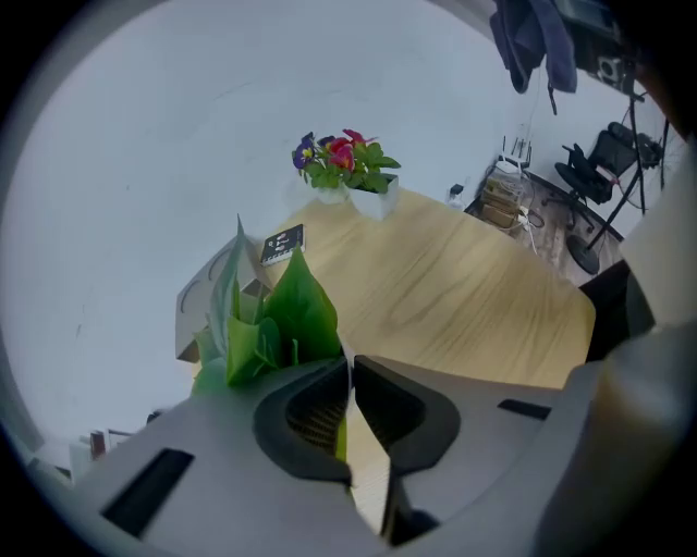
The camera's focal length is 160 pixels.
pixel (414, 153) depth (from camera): 48 centimetres
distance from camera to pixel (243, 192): 29 centimetres
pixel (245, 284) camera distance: 23 centimetres
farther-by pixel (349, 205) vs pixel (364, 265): 10 centimetres
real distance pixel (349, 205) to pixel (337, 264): 17 centimetres
